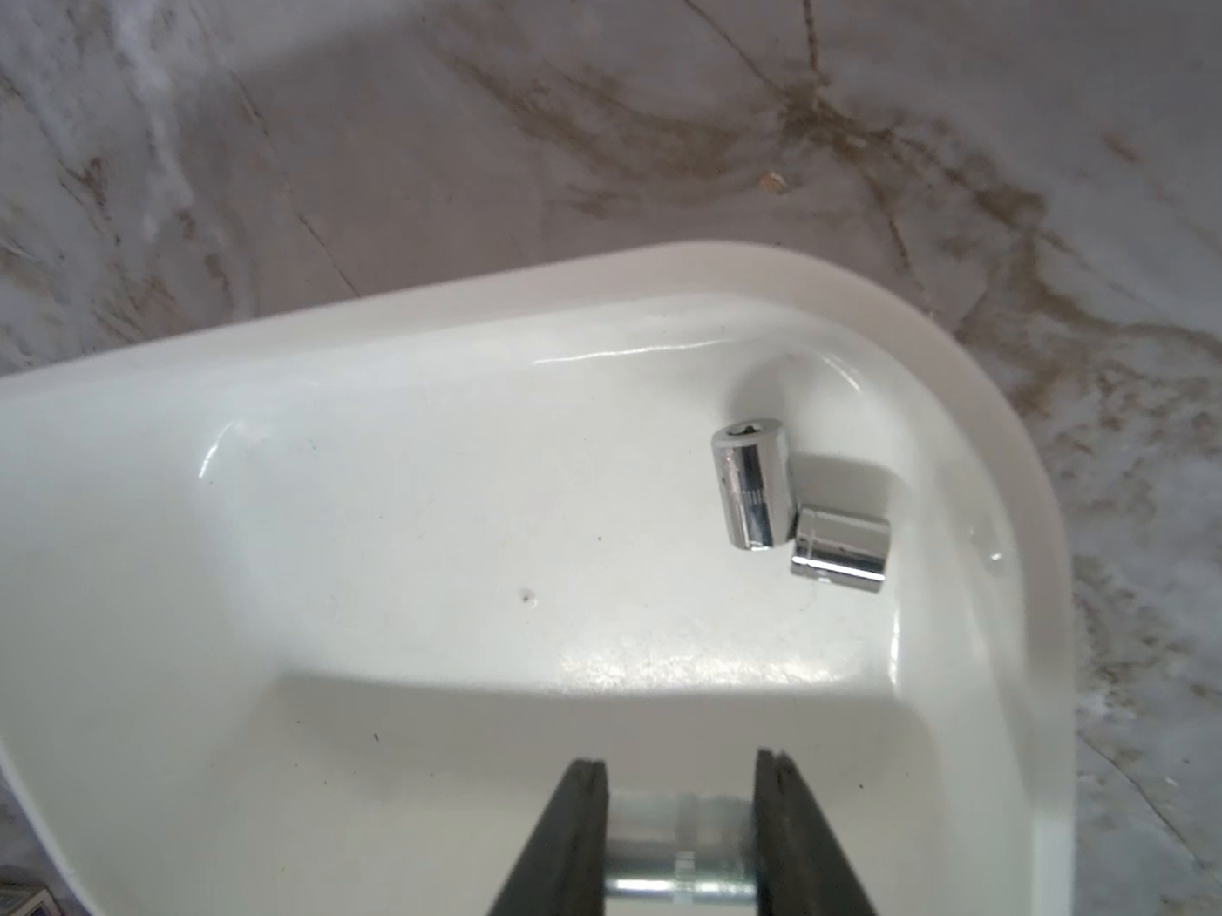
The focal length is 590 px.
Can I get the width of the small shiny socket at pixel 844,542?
2.1 centimetres

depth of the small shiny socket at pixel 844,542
13.4 centimetres

